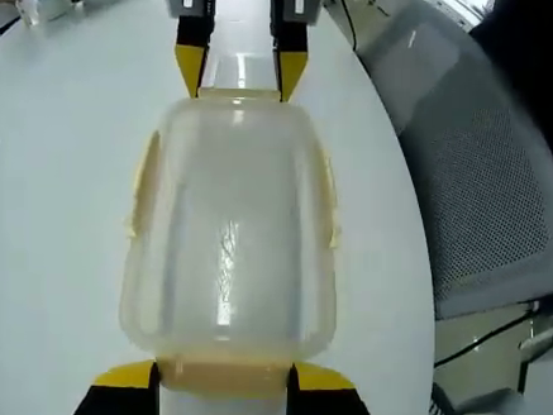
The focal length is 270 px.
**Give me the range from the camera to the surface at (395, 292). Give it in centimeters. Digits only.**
23.0

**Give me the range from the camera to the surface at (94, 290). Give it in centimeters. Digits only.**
18.6

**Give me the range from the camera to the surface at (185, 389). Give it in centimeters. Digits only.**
9.3

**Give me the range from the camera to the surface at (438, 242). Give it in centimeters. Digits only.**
26.8

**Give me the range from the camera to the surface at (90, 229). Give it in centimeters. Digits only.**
21.0

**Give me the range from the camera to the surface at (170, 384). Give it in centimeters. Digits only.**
9.2

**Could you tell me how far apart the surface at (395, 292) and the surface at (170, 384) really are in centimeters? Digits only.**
21.2

